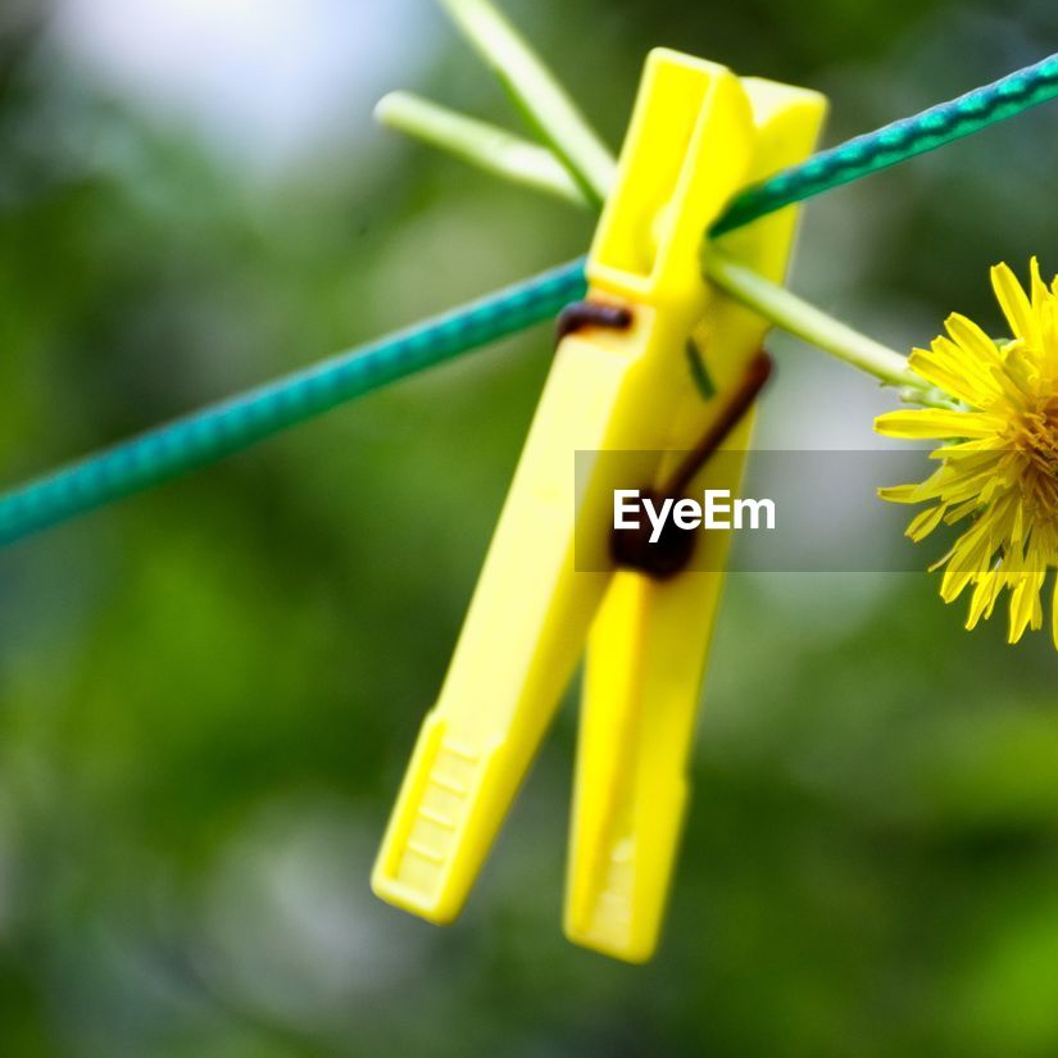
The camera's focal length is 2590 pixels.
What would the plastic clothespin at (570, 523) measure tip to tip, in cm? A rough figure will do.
8
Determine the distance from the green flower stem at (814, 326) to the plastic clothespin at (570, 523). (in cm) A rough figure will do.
3
